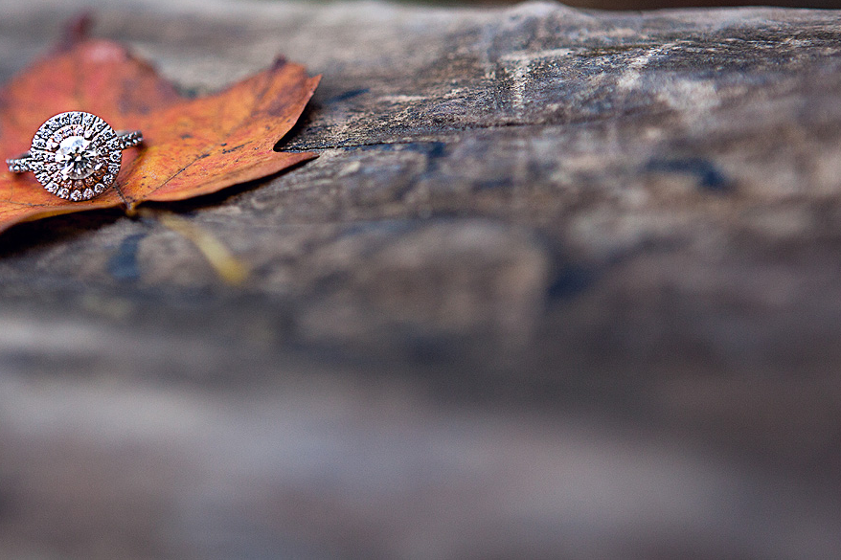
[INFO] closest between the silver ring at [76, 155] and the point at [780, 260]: The point at [780, 260].
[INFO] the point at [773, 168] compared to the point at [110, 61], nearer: The point at [773, 168].
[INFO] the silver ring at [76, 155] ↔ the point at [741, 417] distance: 8.6 cm.
